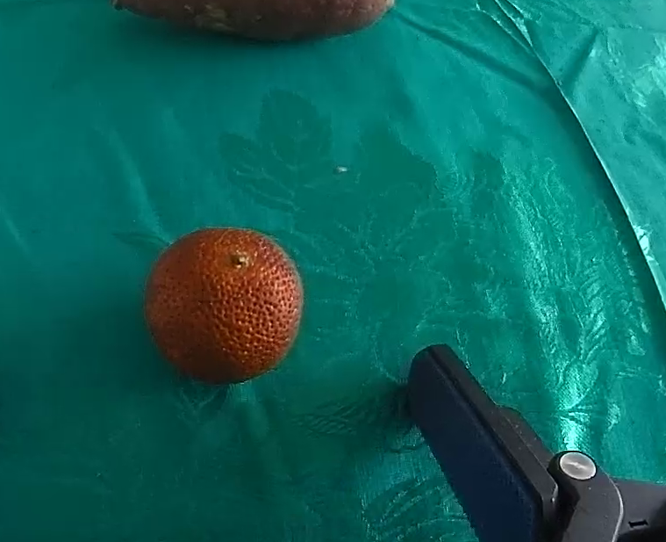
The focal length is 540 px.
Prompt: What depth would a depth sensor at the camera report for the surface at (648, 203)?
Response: Approx. 18 centimetres.

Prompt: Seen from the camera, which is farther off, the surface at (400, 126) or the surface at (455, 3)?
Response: The surface at (455, 3).

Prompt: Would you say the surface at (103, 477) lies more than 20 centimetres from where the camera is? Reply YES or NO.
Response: NO.

